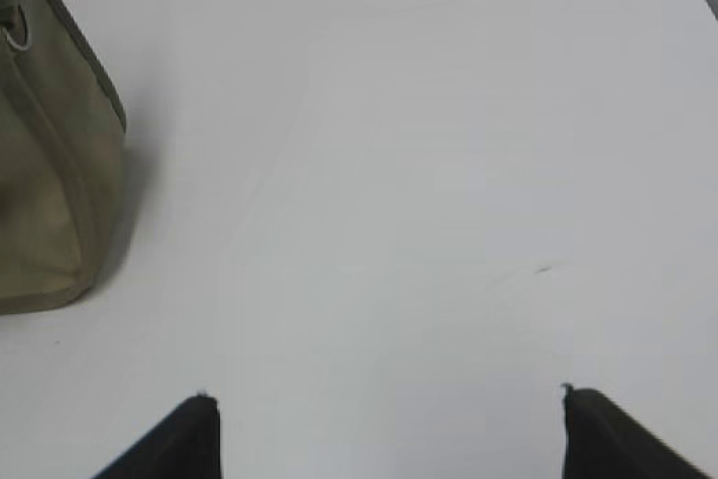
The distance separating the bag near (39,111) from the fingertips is 30.5 cm.
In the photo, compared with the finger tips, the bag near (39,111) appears higher.
